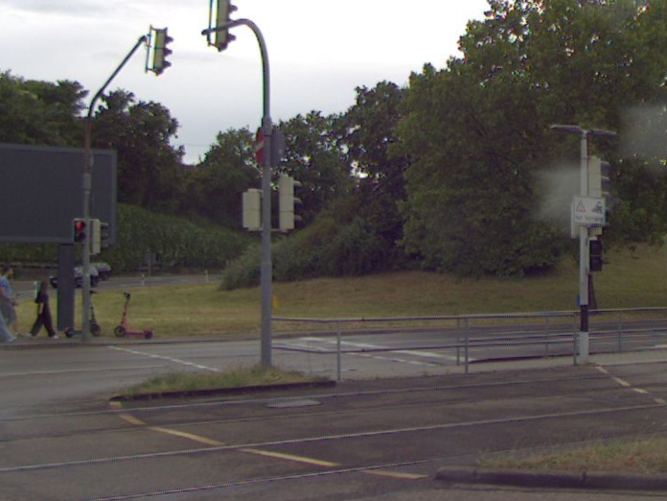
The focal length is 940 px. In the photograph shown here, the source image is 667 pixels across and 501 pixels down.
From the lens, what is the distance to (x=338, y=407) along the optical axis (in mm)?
10356

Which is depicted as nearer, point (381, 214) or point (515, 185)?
point (515, 185)

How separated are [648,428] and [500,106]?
3397 cm

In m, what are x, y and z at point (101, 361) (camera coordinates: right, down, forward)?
(-4.19, 1.94, 17.49)

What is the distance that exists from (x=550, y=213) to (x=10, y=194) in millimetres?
20696

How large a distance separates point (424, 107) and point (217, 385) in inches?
1193

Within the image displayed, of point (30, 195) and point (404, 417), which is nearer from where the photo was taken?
point (404, 417)

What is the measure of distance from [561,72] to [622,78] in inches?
100

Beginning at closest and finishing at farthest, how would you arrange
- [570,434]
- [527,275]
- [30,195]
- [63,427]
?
1. [570,434]
2. [63,427]
3. [30,195]
4. [527,275]

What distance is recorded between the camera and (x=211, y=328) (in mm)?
26552

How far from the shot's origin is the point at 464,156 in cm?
3965

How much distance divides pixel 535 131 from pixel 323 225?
90.7ft

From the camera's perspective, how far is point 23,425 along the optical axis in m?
9.55

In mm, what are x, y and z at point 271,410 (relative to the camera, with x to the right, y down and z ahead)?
(-661, 1697, 10493)

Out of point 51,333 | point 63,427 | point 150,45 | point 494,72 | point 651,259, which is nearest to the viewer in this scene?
point 63,427

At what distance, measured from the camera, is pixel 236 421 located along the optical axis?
917cm

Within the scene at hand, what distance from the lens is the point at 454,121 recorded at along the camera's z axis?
48285 millimetres

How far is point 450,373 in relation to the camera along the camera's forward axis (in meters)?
13.8

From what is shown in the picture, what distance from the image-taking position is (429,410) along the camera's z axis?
9.98 meters

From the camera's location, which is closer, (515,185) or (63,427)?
(63,427)

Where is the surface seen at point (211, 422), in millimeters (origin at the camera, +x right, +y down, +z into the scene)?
(-1170, 1608, 9271)

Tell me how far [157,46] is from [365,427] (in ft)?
44.3

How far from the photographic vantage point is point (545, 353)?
1704cm
